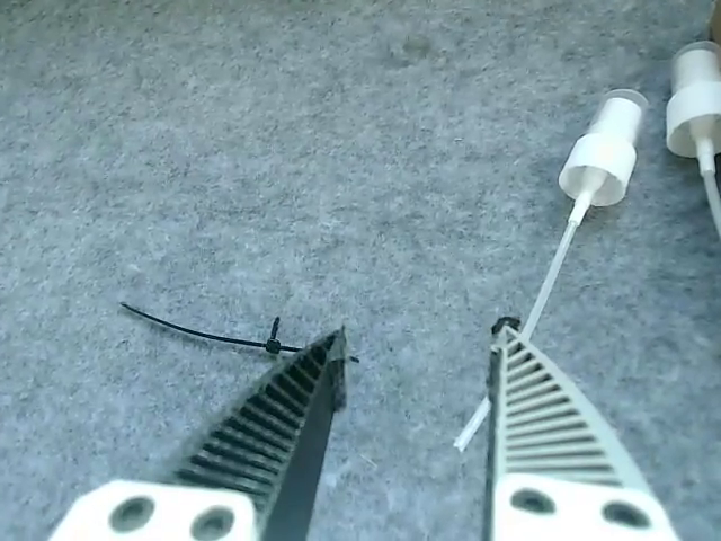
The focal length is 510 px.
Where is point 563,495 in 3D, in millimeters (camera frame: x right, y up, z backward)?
(31, -34, -78)

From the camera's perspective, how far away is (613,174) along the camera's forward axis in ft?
0.577

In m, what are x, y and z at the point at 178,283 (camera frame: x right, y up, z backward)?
(-0.079, -0.006, -0.221)

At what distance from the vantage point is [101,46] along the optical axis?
0.305 metres

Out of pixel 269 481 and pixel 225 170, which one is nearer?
pixel 269 481

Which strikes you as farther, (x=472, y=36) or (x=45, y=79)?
(x=45, y=79)

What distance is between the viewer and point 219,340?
205mm

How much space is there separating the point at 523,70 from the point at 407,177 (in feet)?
0.239

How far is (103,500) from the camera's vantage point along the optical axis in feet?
0.246

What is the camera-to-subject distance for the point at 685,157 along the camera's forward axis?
0.192 m

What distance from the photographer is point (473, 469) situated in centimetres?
16.4

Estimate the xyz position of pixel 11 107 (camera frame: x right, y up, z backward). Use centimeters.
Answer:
(-20.6, 9.6, -30.0)

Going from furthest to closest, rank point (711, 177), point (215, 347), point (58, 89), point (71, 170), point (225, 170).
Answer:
1. point (58, 89)
2. point (71, 170)
3. point (225, 170)
4. point (215, 347)
5. point (711, 177)

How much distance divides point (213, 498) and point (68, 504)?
0.151 meters

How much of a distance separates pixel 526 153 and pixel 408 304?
80 millimetres

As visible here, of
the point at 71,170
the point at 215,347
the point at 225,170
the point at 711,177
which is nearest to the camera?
the point at 711,177

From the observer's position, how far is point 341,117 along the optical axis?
0.240 metres

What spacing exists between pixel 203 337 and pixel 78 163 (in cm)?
13.2

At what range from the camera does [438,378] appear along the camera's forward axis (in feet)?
0.587

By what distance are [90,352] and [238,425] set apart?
0.150m

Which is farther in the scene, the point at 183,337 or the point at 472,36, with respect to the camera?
the point at 472,36

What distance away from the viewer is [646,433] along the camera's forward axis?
158 millimetres

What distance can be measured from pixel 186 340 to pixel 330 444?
7.5 cm
